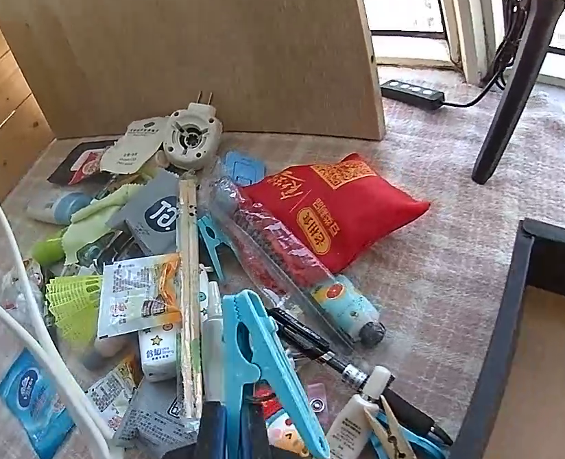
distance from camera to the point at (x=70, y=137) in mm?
Somewhere near 615 mm.
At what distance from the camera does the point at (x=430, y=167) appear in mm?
The point at (x=430, y=167) sits about 326 mm away.
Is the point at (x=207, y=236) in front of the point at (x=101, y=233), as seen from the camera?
yes
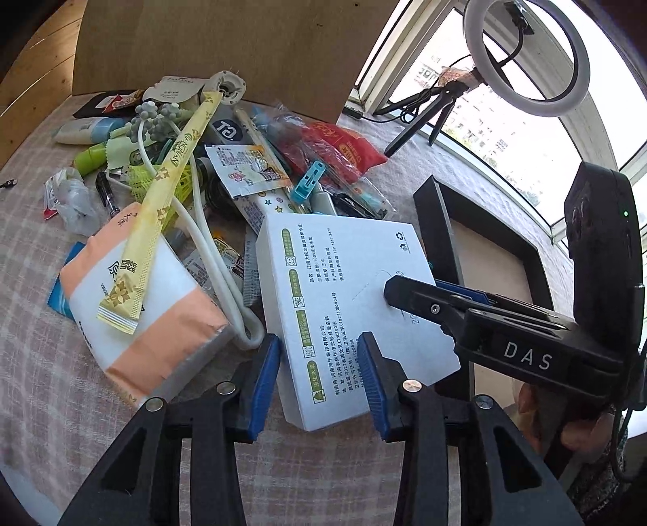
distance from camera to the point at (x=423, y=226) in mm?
Somewhere near 300 mm.
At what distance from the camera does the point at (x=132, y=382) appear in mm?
The point at (x=132, y=382) sits about 96 mm away.
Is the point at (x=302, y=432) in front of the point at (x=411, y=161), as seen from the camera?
yes
